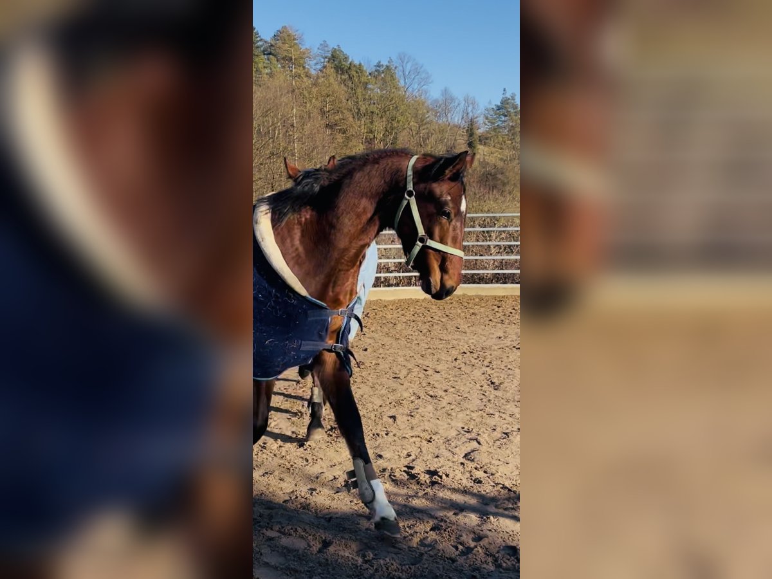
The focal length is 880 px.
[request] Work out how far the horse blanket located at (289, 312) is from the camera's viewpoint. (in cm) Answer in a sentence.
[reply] Along the camera's viewing axis, the horse blanket located at (289, 312) is 409.4 cm out.
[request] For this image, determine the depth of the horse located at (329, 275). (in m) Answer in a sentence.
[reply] Seen from the camera, the horse located at (329, 275) lies at a depth of 4.179 m.
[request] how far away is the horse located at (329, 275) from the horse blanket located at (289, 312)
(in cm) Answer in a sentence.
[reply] As the crow flies, the horse blanket located at (289, 312) to the horse located at (329, 275) is 26.2 cm.
